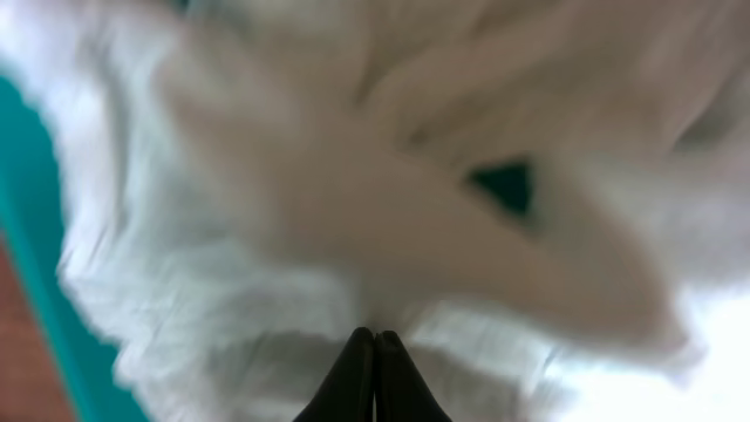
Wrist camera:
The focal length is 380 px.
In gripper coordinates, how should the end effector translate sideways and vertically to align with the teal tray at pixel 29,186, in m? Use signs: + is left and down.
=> (0.078, -0.040)
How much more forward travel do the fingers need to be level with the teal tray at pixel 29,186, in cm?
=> 0.9
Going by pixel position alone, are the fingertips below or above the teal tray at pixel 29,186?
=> below
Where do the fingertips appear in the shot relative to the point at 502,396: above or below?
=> above
